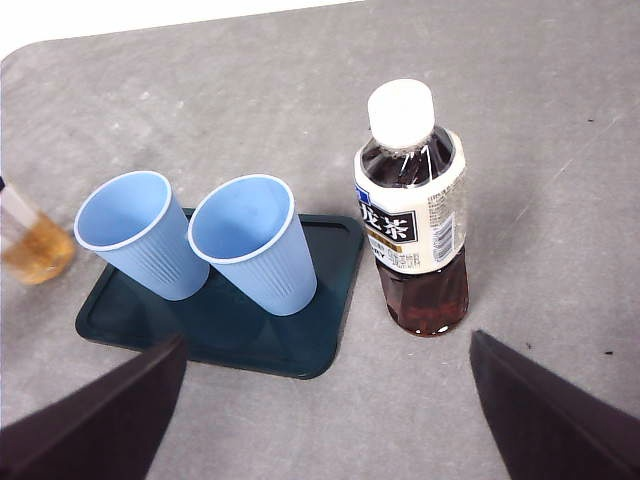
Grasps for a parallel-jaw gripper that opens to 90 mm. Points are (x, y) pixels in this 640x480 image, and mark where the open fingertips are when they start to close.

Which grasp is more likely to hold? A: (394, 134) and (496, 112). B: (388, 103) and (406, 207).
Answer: B

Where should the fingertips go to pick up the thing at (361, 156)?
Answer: [[352, 190], [469, 113]]

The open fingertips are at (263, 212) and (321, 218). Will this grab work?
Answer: No

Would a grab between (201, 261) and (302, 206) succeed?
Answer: Yes

